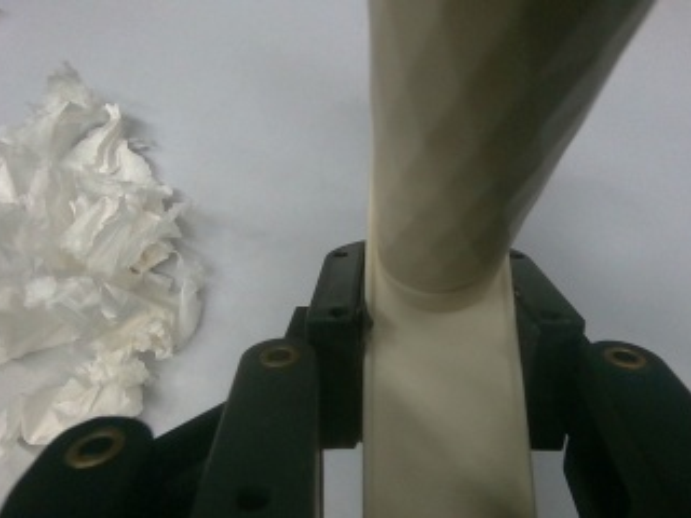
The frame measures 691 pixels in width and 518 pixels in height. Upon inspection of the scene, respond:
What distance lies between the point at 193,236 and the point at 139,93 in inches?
3.56

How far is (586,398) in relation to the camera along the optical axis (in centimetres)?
6.3

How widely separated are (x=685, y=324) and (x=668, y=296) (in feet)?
0.037

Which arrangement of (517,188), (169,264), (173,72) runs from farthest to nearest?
(173,72) > (169,264) > (517,188)

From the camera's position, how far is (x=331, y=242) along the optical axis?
18.9 cm

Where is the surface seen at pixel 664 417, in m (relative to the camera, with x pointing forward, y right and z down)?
(0.055, 0.039, 0.020)

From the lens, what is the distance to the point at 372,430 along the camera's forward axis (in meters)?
0.074

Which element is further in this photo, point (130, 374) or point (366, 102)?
point (366, 102)

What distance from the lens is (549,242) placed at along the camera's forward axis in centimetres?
17.8

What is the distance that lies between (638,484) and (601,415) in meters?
0.011

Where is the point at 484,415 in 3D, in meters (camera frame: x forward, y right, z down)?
(0.072, 0.022, 0.025)

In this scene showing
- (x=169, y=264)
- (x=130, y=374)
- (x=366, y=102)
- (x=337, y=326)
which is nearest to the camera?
(x=337, y=326)

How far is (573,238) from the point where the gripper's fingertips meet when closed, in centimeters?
10.0

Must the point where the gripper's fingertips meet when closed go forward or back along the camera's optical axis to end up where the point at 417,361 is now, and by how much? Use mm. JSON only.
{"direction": "back", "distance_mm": 33}

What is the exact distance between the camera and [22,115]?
23.8 cm

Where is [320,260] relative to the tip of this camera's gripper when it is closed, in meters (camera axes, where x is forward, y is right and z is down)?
(0.075, -0.026, -0.006)

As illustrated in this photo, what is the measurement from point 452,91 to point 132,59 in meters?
0.251

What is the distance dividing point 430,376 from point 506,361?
1.3 centimetres

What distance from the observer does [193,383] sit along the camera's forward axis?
17.1 cm

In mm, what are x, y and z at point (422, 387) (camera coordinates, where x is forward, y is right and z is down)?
(76, 13, 21)

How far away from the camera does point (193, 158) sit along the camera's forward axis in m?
0.216

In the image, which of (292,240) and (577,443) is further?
(292,240)

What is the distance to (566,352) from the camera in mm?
74

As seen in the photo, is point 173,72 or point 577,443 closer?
point 577,443

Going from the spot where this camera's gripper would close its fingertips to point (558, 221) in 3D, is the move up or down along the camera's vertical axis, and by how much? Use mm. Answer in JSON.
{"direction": "up", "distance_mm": 22}

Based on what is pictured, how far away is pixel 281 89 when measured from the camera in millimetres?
229

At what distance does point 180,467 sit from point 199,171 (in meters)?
0.166
